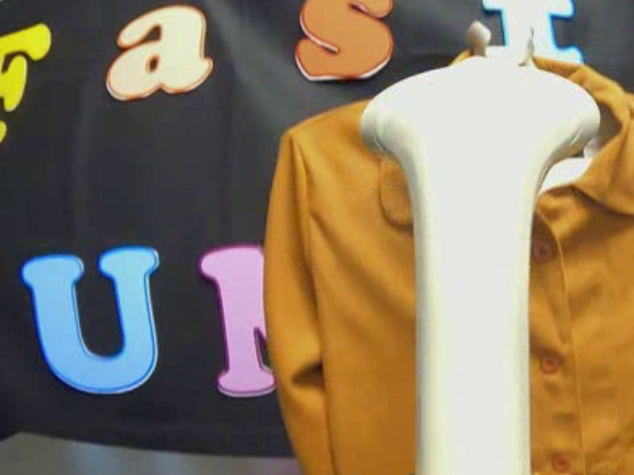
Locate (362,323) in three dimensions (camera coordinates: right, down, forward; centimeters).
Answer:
(3.4, 7.7, 41.4)

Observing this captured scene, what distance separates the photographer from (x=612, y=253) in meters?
0.374

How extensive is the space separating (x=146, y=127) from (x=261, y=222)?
0.329m

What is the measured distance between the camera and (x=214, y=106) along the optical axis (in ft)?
3.316

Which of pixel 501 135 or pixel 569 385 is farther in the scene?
pixel 569 385

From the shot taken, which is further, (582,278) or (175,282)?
(175,282)

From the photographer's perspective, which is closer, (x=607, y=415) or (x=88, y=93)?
(x=607, y=415)

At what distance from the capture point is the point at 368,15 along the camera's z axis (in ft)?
3.282

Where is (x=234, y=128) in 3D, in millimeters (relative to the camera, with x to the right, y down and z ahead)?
(-168, -235, 1003)

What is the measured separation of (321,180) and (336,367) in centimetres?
17.4

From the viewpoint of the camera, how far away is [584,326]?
14.62 inches

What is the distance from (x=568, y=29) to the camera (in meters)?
0.961

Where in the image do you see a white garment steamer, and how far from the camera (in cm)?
[472, 323], 12.3 cm

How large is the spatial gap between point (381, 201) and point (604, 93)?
0.217m

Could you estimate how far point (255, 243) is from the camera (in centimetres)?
98.7

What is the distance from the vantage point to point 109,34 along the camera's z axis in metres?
1.028

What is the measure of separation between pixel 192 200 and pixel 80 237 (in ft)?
0.828

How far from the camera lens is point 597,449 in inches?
13.99
